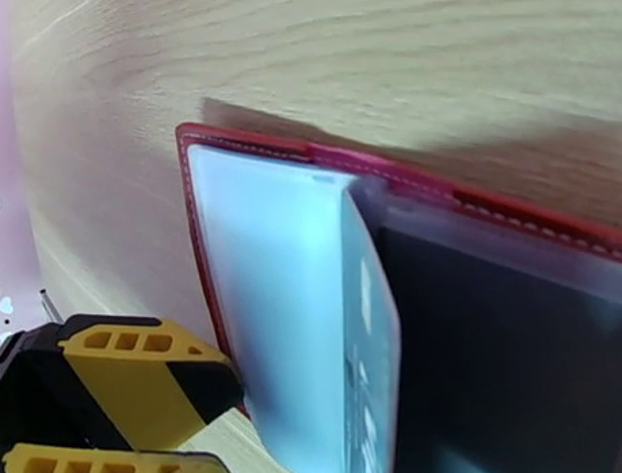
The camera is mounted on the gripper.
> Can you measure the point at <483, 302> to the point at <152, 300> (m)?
approximately 0.196 m
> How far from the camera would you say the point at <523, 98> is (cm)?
approximately 8.3 cm
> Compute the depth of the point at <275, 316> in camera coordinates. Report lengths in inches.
approximately 5.9 in
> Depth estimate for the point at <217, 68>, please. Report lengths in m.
approximately 0.157 m
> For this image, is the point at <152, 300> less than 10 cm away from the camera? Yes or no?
no
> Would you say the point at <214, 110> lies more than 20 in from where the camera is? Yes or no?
no
